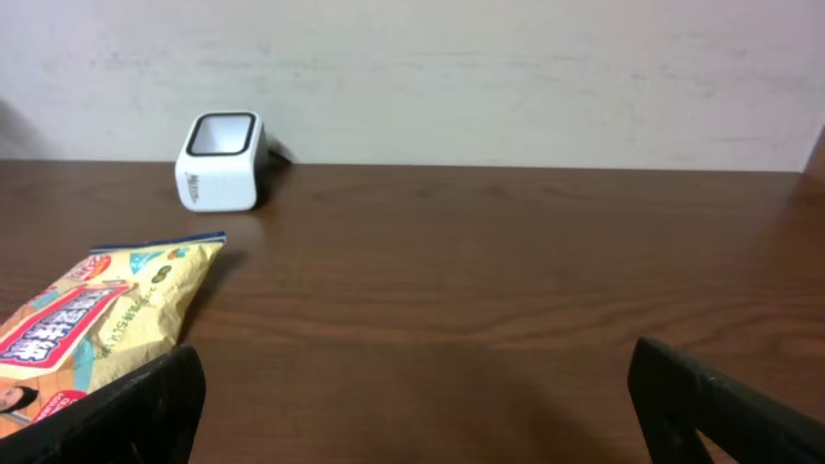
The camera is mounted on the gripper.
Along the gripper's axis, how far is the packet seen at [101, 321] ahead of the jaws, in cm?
Roughly 16.5 cm.
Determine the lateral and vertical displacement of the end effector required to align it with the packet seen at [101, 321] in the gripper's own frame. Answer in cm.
21.8 cm left; 10.8 cm down.
